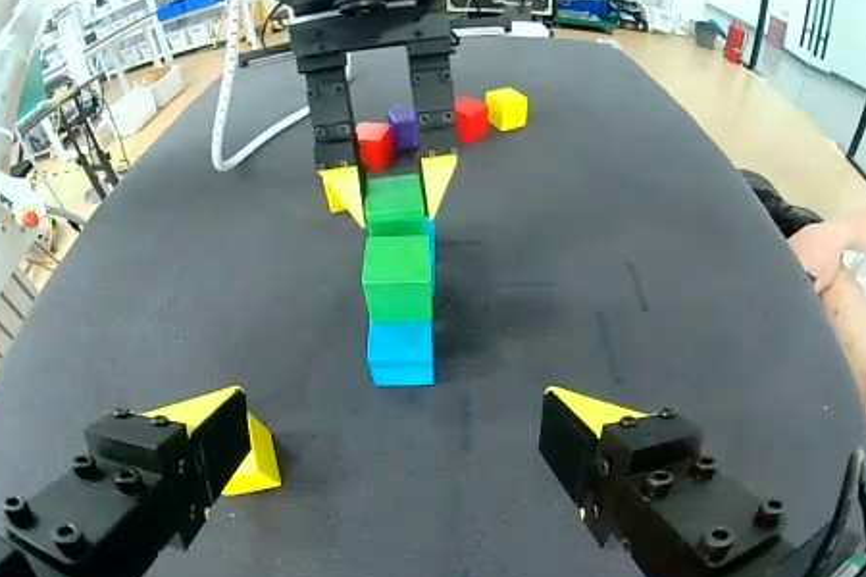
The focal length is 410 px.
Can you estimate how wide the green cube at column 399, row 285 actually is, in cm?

3.0 cm

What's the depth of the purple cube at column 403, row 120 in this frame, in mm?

339 mm

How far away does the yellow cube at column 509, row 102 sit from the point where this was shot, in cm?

35.4 cm

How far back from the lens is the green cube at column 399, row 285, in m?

0.175 m

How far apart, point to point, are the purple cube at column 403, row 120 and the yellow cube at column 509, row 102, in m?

0.102 m

